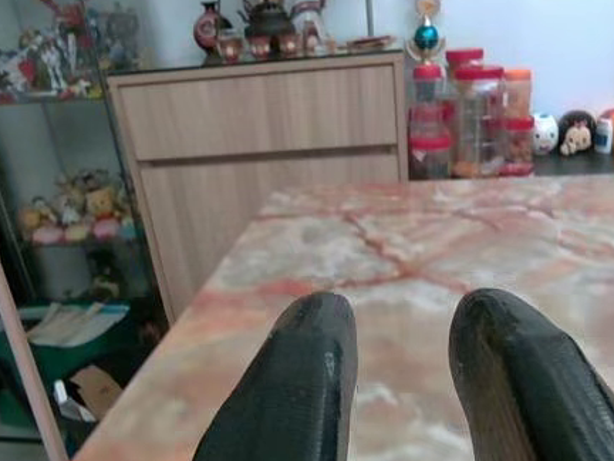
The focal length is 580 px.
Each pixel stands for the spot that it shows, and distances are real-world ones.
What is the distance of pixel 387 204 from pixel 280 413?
28.11 inches

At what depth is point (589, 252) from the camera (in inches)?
21.75

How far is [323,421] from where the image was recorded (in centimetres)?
6.3

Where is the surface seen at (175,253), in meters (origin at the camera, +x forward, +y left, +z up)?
(1.312, 0.291, -0.054)

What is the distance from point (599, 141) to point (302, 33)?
0.84 m

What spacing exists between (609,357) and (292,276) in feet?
0.99

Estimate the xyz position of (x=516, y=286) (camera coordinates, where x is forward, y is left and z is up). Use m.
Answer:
(0.498, -0.186, -0.050)

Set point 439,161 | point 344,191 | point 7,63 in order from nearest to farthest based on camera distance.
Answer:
1. point 344,191
2. point 439,161
3. point 7,63

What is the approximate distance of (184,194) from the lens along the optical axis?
1.25m

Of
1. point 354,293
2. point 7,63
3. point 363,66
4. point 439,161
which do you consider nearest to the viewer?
point 354,293

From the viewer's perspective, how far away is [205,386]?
0.41m

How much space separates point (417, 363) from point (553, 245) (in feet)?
0.85

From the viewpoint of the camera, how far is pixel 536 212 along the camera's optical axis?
0.68 meters

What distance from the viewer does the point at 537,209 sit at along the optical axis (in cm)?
68.9

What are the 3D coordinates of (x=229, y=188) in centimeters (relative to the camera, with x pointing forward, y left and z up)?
(122.7, 16.0, 8.5)

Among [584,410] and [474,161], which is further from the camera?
[474,161]

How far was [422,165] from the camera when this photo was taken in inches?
53.12

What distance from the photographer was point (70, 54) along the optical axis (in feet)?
5.16

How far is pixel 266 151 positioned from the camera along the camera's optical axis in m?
1.18

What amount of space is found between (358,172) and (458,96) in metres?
0.36

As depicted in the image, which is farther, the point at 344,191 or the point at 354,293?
the point at 344,191

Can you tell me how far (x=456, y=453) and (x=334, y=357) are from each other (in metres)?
0.28

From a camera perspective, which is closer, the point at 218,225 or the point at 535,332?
the point at 535,332
